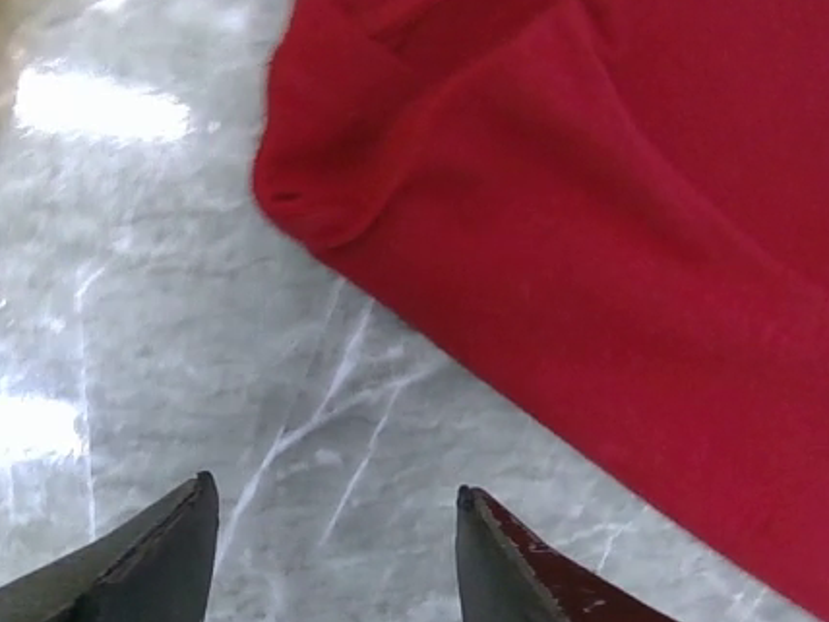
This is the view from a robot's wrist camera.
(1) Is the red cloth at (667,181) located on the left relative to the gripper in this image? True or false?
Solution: False.
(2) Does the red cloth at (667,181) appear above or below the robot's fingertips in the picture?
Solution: Above.
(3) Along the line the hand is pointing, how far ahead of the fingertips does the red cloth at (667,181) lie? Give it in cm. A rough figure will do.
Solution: Approx. 13 cm.
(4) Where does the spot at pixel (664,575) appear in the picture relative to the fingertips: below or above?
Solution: Below.
